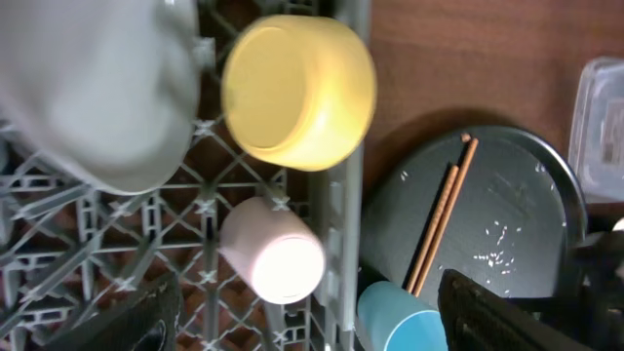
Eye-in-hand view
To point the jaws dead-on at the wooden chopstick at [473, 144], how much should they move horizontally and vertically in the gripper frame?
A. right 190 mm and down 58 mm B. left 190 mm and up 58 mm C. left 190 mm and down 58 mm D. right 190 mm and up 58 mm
A.
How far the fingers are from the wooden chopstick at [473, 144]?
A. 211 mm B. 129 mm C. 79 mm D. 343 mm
D.
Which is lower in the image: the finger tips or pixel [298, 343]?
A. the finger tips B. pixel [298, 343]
B.
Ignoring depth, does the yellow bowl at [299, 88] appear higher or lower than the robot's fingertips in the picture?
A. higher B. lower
A.
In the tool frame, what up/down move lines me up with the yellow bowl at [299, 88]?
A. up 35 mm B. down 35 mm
A.
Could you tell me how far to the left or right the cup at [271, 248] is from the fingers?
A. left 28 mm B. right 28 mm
A.
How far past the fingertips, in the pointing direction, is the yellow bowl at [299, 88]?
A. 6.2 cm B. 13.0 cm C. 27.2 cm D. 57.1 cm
B.
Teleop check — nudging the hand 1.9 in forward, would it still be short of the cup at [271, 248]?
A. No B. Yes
B.
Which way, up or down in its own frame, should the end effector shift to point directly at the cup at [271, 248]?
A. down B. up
A.
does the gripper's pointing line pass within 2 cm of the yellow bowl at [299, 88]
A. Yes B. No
B.
